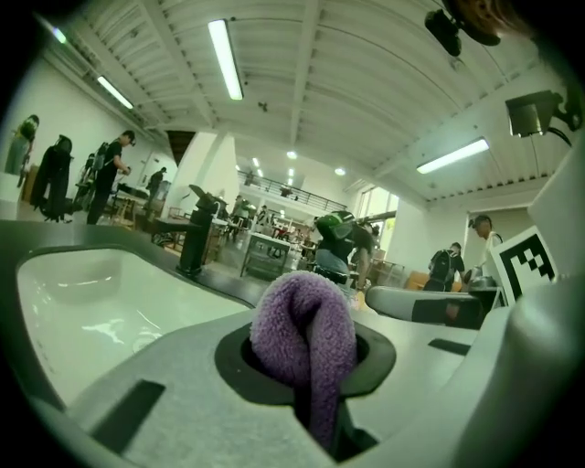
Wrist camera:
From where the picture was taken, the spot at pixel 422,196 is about 2890 millimeters away.
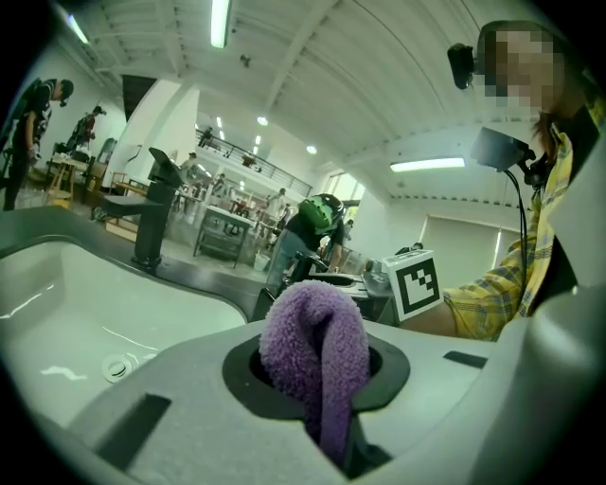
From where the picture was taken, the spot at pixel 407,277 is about 141 millimeters away.
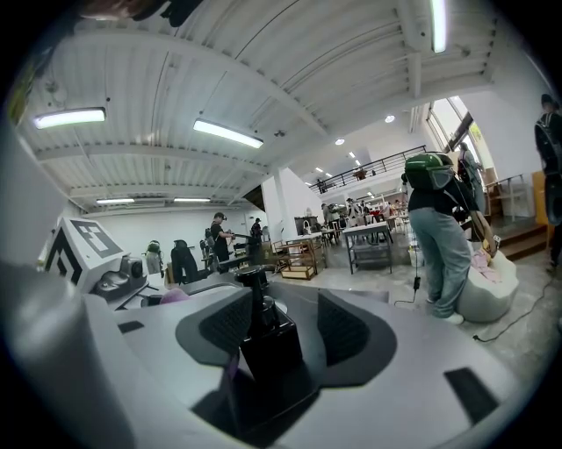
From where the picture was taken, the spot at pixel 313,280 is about 2284 millimeters away.
